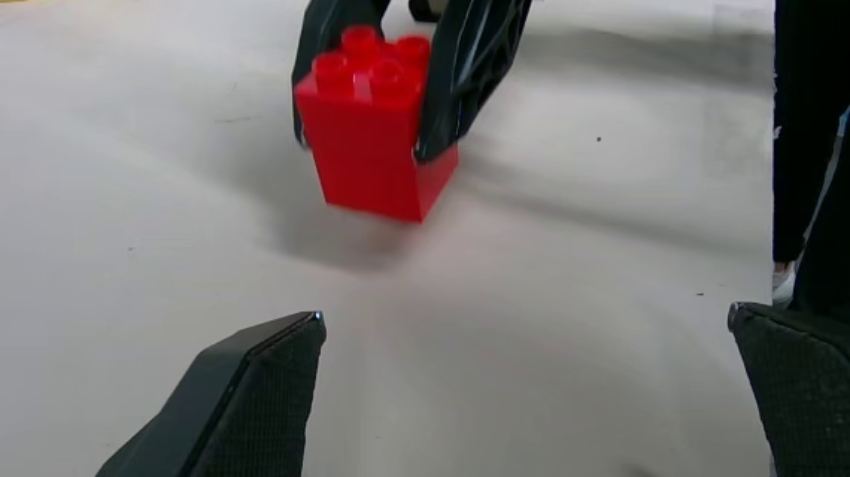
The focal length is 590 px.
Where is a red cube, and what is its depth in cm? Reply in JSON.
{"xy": [360, 99], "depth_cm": 14.0}
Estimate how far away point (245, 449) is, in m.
0.07
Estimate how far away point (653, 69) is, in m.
0.28
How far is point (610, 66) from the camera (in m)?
0.28
